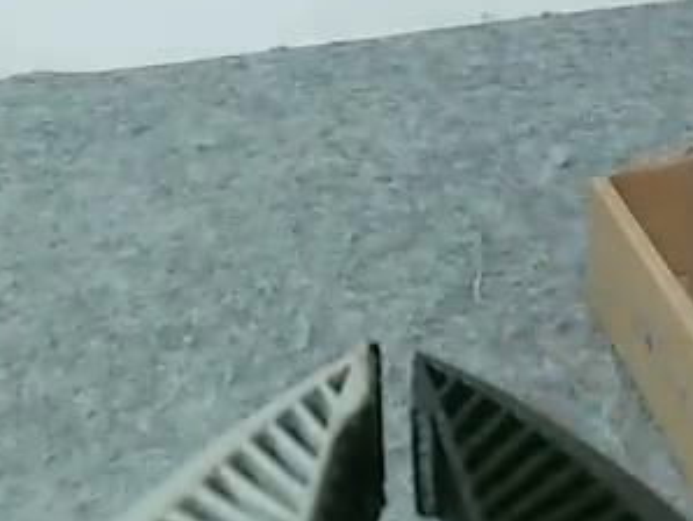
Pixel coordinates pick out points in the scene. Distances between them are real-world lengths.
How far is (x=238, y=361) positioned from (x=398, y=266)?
2.32 inches

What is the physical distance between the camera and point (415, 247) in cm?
33.0

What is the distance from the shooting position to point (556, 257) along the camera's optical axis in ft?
1.066

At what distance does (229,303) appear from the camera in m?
0.313

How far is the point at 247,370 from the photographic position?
29.2 cm

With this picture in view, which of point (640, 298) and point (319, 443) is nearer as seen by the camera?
point (319, 443)

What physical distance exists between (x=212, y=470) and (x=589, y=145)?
0.280 metres

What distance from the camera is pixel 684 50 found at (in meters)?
0.396

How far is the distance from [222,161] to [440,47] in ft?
0.333

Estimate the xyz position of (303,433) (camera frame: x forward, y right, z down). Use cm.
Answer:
(11.2, -0.4, 1.8)

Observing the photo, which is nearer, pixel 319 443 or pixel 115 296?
pixel 319 443

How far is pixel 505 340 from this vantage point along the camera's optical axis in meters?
0.301

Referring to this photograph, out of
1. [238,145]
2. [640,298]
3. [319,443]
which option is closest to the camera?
[319,443]

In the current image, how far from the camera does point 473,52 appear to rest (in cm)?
40.2

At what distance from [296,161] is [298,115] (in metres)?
0.026

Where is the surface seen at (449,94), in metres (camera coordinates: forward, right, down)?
(0.385, 0.038, -0.061)

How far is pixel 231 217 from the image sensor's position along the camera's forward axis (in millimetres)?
343

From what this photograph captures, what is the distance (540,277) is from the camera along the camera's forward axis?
318 mm

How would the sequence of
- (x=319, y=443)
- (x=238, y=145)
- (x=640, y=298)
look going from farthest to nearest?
1. (x=238, y=145)
2. (x=640, y=298)
3. (x=319, y=443)

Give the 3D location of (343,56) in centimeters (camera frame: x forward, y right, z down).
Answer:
(40.6, -0.2, -7.8)

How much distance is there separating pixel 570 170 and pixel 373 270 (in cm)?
8.2

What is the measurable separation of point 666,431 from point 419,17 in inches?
9.60
